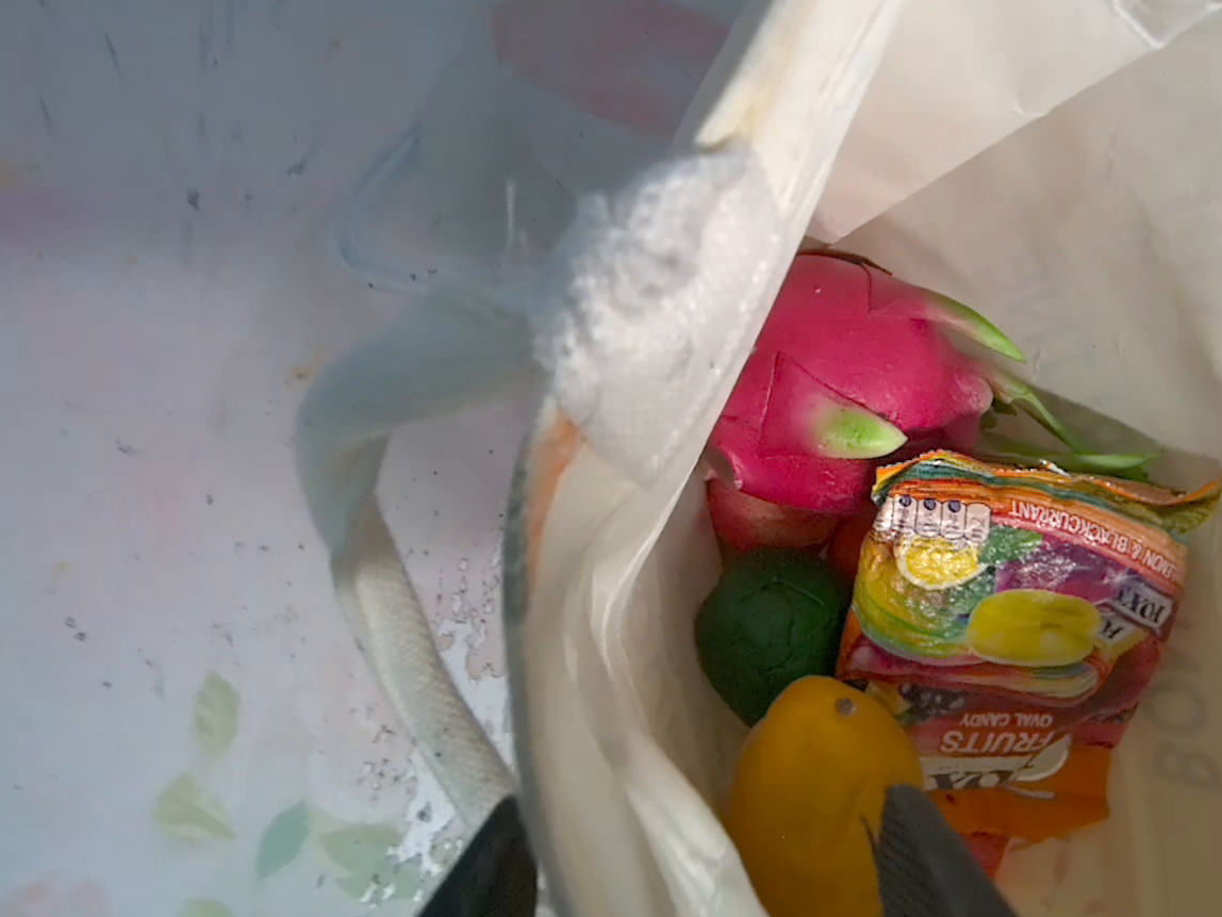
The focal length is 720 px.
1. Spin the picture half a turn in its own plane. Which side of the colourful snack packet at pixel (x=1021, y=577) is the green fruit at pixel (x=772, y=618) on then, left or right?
right
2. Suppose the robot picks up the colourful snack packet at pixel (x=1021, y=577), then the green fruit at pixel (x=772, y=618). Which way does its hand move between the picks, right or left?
left
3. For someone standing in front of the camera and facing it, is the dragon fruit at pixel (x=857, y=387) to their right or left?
left
